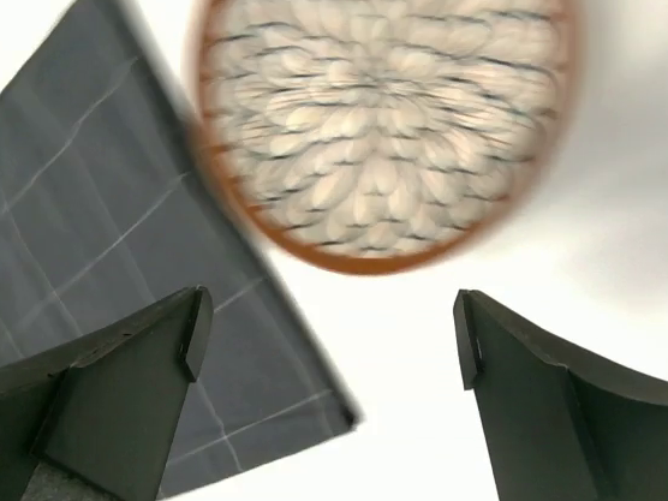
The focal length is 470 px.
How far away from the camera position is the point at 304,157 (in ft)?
0.958

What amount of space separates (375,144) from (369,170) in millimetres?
15

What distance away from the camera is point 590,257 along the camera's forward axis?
0.238 meters

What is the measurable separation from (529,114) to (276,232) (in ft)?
0.497

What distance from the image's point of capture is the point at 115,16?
33.1 cm

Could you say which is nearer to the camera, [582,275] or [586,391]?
[586,391]

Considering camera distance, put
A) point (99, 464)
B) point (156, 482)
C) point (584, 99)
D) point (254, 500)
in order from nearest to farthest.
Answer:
point (99, 464) → point (156, 482) → point (584, 99) → point (254, 500)

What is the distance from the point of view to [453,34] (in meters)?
0.244

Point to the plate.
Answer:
(380, 97)

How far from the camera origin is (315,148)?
28.9 cm

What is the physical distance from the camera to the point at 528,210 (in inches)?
9.69

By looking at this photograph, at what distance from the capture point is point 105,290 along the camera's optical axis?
393 mm

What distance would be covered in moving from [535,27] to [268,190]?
6.68 inches

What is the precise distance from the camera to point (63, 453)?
81 millimetres

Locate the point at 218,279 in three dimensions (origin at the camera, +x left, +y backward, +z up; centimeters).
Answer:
(8.2, -33.9, -2.0)

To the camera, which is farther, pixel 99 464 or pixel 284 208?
pixel 284 208

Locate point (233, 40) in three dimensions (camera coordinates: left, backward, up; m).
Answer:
(0.060, -0.278, 0.125)

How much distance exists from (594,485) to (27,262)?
1.553 ft
